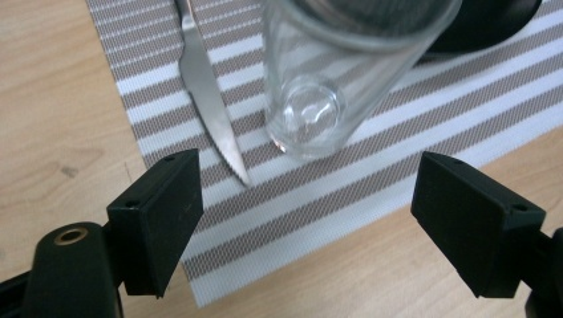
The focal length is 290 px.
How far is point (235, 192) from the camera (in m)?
0.173
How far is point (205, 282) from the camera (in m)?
0.158
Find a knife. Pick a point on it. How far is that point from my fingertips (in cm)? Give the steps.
Where the fingertips would meet: pixel (307, 175), depth ≈ 11.2 cm
Knife: pixel (195, 69), depth ≈ 19.3 cm
Forward = object depth - fingertip depth = 19.3 - 11.2 = 8.1 cm
Right of the fingertips ≈ -6.7 cm
Down from the fingertips ≈ -6.7 cm
Distance = √(forward² + right² + down²) = √(8.1² + (-6.7)² + (-6.7)²) = 12.5 cm
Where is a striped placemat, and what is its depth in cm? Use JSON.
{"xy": [472, 104], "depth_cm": 20.2}
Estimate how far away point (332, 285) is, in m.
0.162
